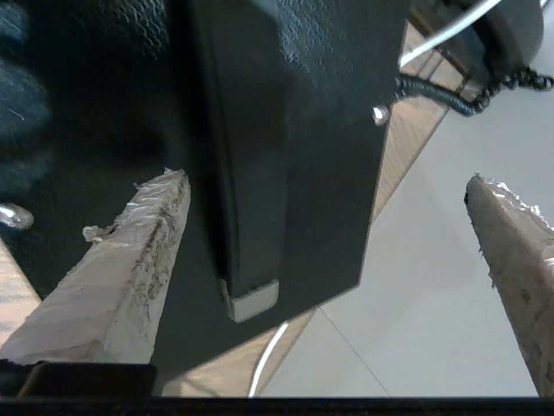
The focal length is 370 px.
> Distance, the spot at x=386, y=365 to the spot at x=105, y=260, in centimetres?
42.9 cm
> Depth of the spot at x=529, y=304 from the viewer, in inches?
3.4 in
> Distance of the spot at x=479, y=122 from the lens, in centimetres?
40.3 cm
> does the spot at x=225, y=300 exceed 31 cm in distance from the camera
nope
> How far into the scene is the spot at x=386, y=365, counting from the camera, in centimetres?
43.7 cm
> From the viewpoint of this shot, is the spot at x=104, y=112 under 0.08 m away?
nope
